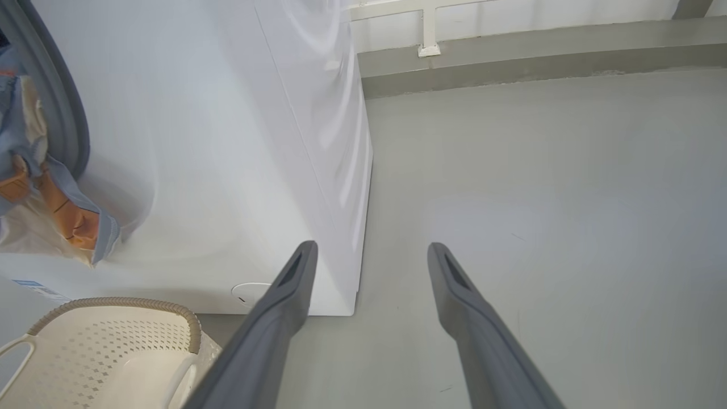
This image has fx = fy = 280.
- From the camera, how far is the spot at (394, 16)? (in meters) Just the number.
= 0.877
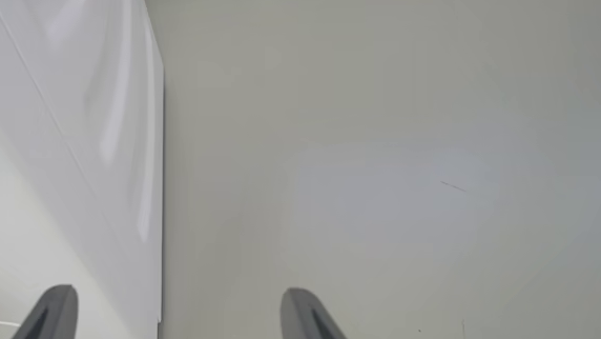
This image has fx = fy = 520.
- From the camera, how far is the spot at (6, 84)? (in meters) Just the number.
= 0.213
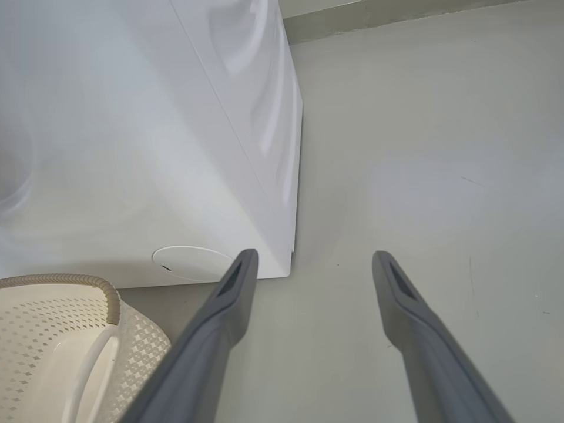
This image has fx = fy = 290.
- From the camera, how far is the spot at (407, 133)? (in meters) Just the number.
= 0.503
